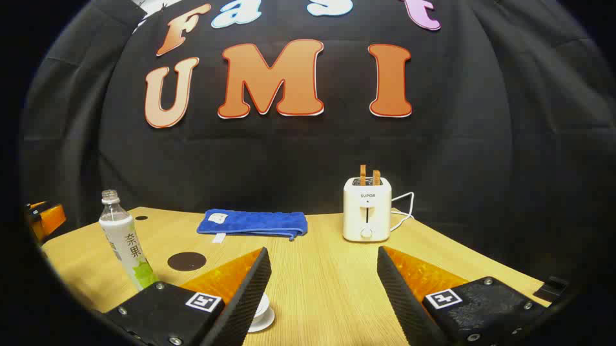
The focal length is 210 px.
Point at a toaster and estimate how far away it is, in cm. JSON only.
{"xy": [367, 209], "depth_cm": 50.3}
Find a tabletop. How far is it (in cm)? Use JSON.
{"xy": [318, 284], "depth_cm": 33.3}
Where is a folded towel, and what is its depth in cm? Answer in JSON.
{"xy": [252, 223], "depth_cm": 60.7}
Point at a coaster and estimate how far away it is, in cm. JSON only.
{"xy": [186, 261], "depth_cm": 36.9}
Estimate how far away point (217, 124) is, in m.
0.682
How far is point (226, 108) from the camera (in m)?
0.669
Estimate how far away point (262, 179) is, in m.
0.722
